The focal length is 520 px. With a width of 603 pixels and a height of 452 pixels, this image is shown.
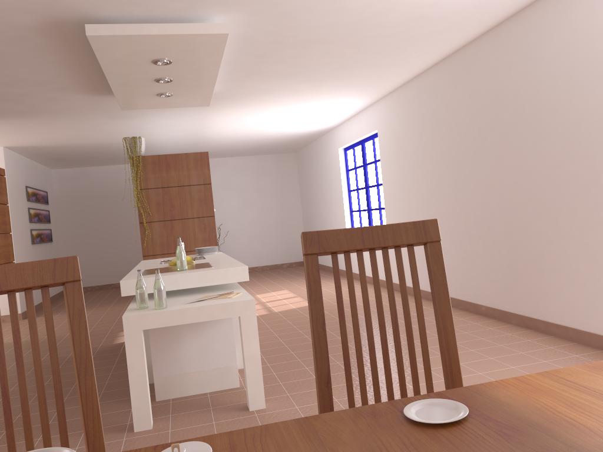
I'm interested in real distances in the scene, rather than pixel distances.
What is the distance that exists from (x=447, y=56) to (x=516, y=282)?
2.25 metres

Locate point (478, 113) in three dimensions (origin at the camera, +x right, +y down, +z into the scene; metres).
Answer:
(1.58, -1.00, 4.67)

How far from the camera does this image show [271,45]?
13.8 ft

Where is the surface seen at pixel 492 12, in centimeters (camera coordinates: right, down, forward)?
(145, -162, 396)

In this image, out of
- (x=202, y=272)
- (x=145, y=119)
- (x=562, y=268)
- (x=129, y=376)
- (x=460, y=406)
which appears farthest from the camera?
(x=145, y=119)

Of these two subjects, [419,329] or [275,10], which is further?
[275,10]

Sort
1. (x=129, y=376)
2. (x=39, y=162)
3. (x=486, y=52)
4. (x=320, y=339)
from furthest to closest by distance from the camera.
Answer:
(x=39, y=162), (x=486, y=52), (x=129, y=376), (x=320, y=339)

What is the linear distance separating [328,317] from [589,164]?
9.71ft

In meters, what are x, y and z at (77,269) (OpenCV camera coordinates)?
(-0.48, 0.09, 1.13)

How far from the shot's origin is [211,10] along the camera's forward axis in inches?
135

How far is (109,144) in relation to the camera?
8132mm

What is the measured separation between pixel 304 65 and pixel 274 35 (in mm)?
904

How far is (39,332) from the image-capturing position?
6.31 metres

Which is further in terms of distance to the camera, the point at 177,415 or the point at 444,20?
the point at 444,20

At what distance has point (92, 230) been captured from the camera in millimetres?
10543

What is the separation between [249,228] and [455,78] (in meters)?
6.97

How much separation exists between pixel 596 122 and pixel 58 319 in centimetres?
678

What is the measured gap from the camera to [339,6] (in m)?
3.56

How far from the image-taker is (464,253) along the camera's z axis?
5127 millimetres

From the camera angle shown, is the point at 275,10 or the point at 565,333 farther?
the point at 565,333

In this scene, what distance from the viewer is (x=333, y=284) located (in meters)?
8.02

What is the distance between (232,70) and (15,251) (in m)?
4.77

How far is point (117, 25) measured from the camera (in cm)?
332
